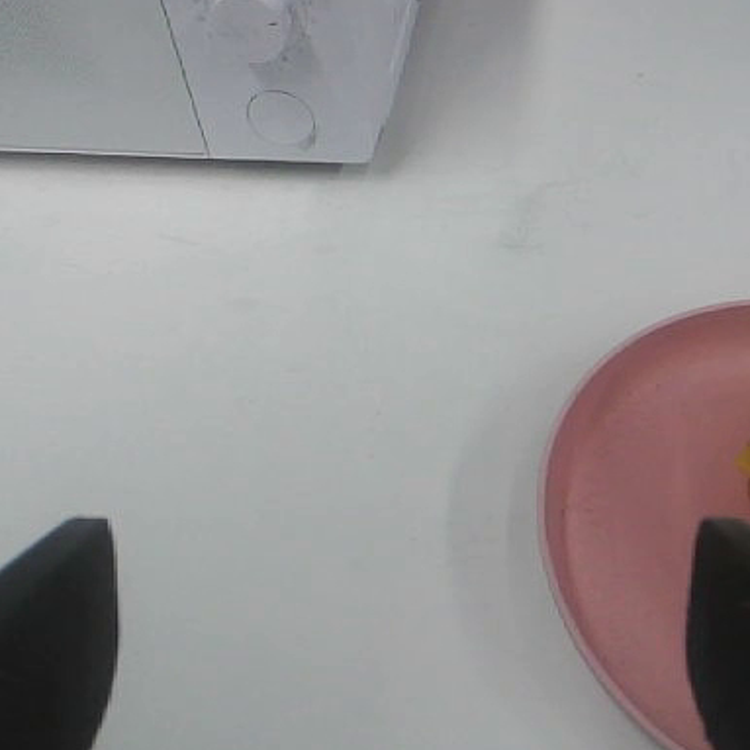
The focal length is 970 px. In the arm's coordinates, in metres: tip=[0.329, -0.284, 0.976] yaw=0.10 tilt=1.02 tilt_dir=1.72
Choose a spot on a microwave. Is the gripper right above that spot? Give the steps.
Microwave: pixel (112, 26)
Spot straight below the gripper: below the image
Error right in the image: about -0.153 m
Error up in the image: about 0.369 m
Image right, in the arm's axes = (cos(yaw), sin(yaw)) = (cos(0.10), sin(0.10)) = (0.995, 0.100)
Image up, in the arm's axes = (-sin(yaw), cos(yaw)) = (-0.100, 0.995)
Move = error right * image right + error up * image up = -0.153 * (0.995, 0.100) + 0.369 * (-0.100, 0.995) = (-0.189, 0.352) m
Goal = tip + move = (0.329, -0.284) + (-0.189, 0.352) = (0.140, 0.068) m
Length of the move = sqrt((-0.189)^2 + 0.352^2) = 0.400 m
Lined up (within 0.02 m)? 0.400 >= 0.02, so no
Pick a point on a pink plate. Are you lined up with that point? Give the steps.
Pink plate: pixel (655, 427)
Spot straight below the gripper: below the image
Error right in the image: about 0.088 m
Error up in the image: about 0.164 m
Image right, in the arm's axes = (cos(yaw), sin(yaw)) = (cos(0.10), sin(0.10)) = (0.995, 0.100)
Image up, in the arm's axes = (-sin(yaw), cos(yaw)) = (-0.100, 0.995)
Move = error right * image right + error up * image up = 0.088 * (0.995, 0.100) + 0.164 * (-0.100, 0.995) = (0.071, 0.172) m
Goal = tip + move = (0.329, -0.284) + (0.071, 0.172) = (0.400, -0.112) m
Length of the move = sqrt(0.071^2 + 0.172^2) = 0.186 m
Lined up (within 0.02 m)? 0.186 >= 0.02, so no
